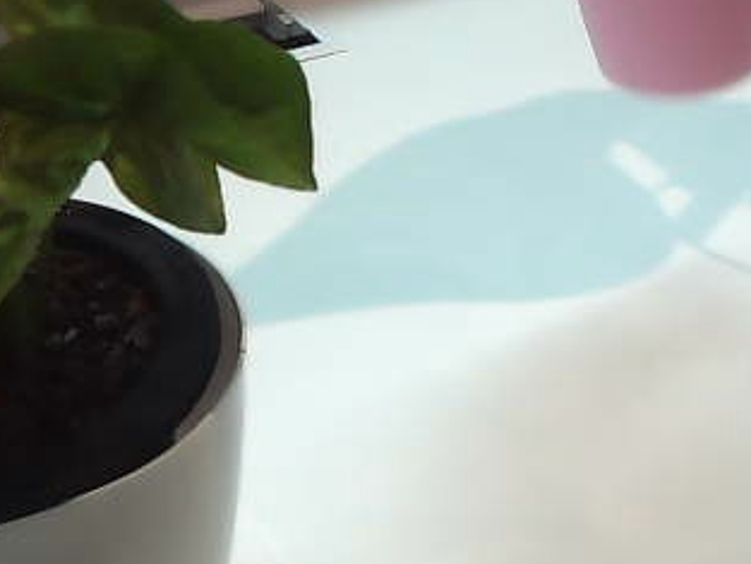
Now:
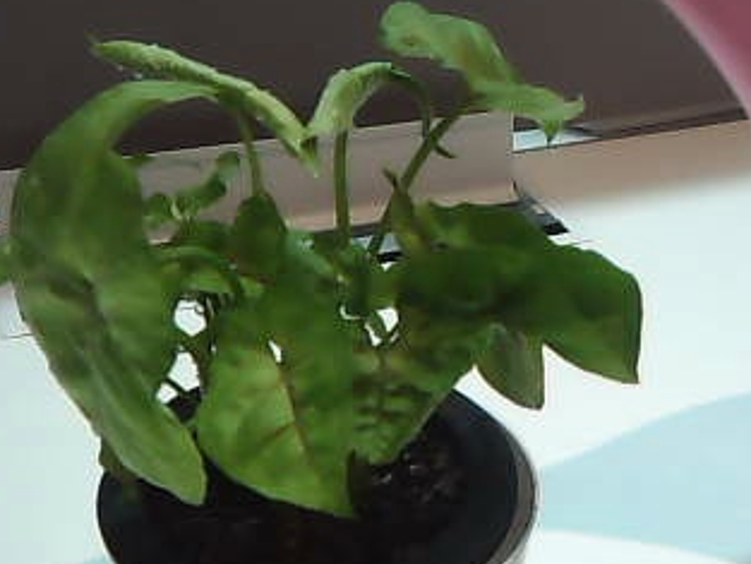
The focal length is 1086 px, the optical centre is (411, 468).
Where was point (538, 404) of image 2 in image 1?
[219, 227]
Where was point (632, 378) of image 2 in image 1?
[306, 183]
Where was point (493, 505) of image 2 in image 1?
[192, 351]
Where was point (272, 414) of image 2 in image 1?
out of view
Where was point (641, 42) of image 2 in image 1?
out of view
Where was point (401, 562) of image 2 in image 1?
[83, 431]
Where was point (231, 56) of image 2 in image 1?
out of view
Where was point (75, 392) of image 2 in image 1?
out of view
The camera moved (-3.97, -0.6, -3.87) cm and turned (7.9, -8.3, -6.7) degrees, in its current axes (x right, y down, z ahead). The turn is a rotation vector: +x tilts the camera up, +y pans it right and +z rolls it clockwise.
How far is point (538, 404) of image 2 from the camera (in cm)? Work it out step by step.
Match in image 1: (219, 227)
Lens distortion: small
With the camera's turn undone = (219, 227) rotated by (-7.9, 8.3, 6.7) degrees = (400, 372)
Parallax in x = 400 - 538 = -138 px
Pixels from centre = 400 - 411 = -11 px
Depth = (focal length * move right - pixels from centre * move ahead) / parallax = (1086 * (-3.97) - (-11) * (-3.87)) / (-138) = (-4311.42 - 42.57) / (-138) = -4353.99 / (-138) = 31.6 cm
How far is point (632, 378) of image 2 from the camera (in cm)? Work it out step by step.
Match in image 1: (306, 183)
Lens distortion: small
With the camera's turn undone = (306, 183) rotated by (-7.9, 8.3, 6.7) degrees = (489, 338)
Parallax in x = 489 - 632 = -143 px
Pixels from centre = 489 - 411 = 78 px
Depth = (focal length * move right - pixels from centre * move ahead) / parallax = (1086 * (-3.97) - 78 * (-3.87)) / (-143) = (-4311.42 - (-301.86)) / (-143) = -4009.56 / (-143) = 28.0 cm
